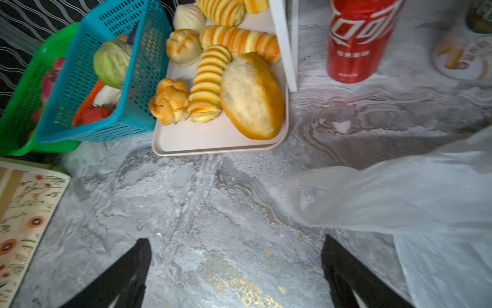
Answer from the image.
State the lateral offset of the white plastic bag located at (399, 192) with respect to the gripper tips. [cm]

14.6 right

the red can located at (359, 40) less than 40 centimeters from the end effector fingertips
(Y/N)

Y

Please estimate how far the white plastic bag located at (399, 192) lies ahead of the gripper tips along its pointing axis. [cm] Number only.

5.7

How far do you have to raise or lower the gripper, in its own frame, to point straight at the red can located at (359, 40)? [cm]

10.2 up

